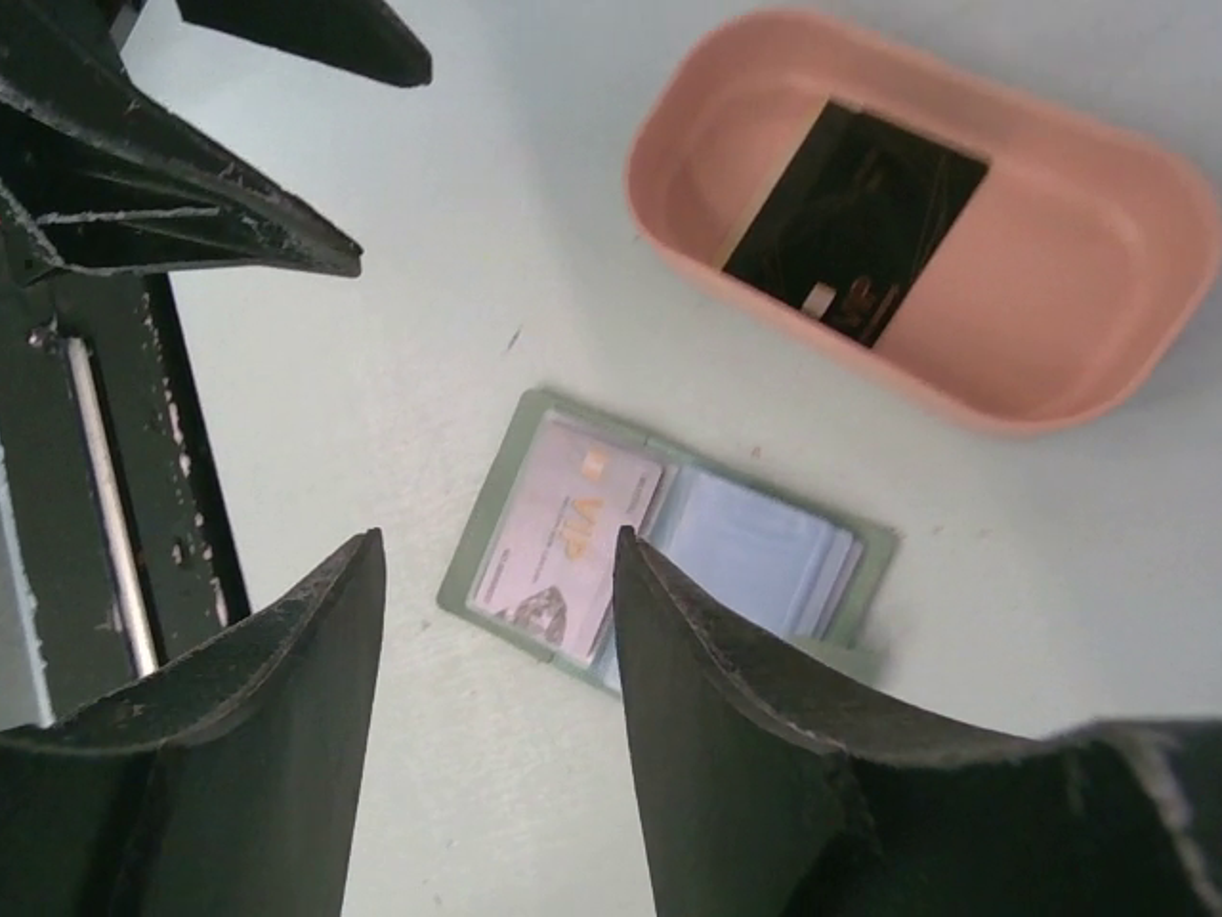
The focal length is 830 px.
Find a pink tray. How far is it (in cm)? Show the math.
Position in the image: (1068, 276)
Opposite edges: (848, 362), (988, 82)
Size in the image = sqrt((988 - 848)**2 + (362 - 82)**2) = 313 px
True size ~ 10.5 cm
Distance = focal length * true size / size in the image = 830 * 10.5 / 313 = 27.8 cm
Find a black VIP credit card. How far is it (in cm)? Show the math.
Position in the image: (871, 191)
Opposite edges: (785, 172), (926, 262)
Size in the image = sqrt((926 - 785)**2 + (262 - 172)**2) = 167 px
True size ~ 6.5 cm
Distance = focal length * true size / size in the image = 830 * 6.5 / 167 = 32.3 cm
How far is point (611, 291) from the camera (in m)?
0.36
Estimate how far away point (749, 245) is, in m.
0.33
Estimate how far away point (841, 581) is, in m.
0.31
